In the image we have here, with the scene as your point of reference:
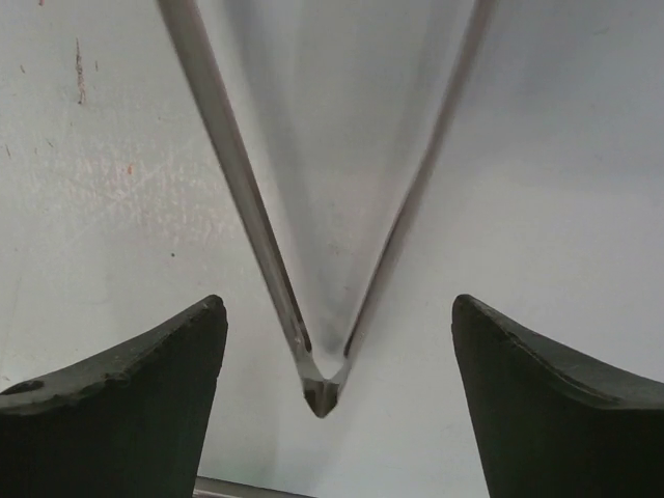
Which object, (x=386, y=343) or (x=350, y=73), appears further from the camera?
(x=386, y=343)

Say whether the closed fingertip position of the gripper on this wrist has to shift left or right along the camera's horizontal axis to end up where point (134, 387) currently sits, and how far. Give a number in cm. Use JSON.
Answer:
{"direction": "left", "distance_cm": 4.0}

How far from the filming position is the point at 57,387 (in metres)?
0.077

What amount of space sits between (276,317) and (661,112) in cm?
18.1

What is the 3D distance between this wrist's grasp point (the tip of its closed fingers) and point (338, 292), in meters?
0.064

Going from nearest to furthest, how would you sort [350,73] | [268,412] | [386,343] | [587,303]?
[350,73]
[587,303]
[386,343]
[268,412]

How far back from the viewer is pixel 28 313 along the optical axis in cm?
24.5

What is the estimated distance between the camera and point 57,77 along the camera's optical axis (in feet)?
0.567

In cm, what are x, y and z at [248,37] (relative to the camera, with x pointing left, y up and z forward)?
(2.9, 7.4, 15.7)

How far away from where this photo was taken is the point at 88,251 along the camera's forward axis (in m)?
0.217

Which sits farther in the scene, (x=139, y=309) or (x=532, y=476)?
(x=139, y=309)

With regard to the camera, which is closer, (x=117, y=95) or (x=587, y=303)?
(x=117, y=95)

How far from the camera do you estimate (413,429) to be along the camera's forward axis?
10.32 inches

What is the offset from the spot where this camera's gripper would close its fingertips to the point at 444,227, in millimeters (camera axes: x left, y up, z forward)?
(-46, 27, 39)

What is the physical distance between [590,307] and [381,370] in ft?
0.349

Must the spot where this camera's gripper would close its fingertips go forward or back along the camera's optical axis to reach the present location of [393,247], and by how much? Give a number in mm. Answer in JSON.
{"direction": "forward", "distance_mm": 47}

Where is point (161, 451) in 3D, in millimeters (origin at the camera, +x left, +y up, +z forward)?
(38, -45, 100)

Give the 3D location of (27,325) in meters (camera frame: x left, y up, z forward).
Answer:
(0.170, -0.043, 0.250)

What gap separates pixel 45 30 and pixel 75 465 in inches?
6.38

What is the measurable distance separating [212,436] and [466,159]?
0.767ft

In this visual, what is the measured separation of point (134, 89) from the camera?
0.172 m

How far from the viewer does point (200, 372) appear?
12.7cm

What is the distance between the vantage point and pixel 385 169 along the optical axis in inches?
6.99

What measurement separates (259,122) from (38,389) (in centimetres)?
12.3

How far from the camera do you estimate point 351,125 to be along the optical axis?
6.68 inches

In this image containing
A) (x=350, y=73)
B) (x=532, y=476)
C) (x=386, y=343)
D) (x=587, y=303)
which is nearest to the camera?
(x=532, y=476)

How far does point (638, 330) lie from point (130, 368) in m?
0.219
